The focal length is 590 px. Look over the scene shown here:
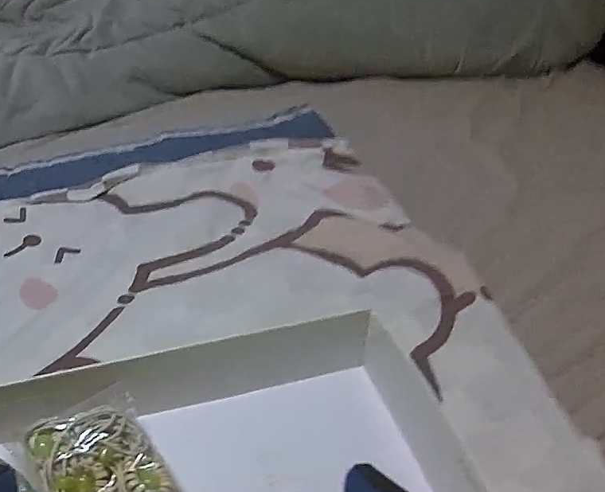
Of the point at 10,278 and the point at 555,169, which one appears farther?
the point at 555,169

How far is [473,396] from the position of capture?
1.242 ft

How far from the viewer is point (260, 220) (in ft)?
1.766

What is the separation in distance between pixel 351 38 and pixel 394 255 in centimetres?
47.7

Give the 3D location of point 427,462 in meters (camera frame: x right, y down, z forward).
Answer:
(0.078, 0.125, 0.331)

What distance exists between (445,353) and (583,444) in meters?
0.120

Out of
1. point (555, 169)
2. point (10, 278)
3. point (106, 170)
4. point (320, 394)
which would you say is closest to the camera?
point (320, 394)

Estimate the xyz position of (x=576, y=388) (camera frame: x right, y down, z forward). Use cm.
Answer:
(22.1, 10.3, 42.4)

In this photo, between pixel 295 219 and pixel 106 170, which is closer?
pixel 295 219

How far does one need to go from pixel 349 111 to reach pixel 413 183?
181 mm

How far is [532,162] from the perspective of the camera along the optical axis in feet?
2.306

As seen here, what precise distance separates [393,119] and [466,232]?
9.67 inches

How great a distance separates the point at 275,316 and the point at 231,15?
0.523 m

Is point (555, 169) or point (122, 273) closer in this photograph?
point (122, 273)

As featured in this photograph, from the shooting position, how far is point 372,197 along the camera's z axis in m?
0.573

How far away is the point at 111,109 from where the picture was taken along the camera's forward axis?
0.743 metres

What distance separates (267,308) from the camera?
44.8cm

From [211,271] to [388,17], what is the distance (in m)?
0.584

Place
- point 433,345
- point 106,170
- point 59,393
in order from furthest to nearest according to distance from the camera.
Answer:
1. point 106,170
2. point 433,345
3. point 59,393

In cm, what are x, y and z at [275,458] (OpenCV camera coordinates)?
(-1.4, 12.7, 34.1)

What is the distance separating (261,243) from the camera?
1.679ft

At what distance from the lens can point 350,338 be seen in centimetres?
39.1

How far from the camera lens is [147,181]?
1.910ft
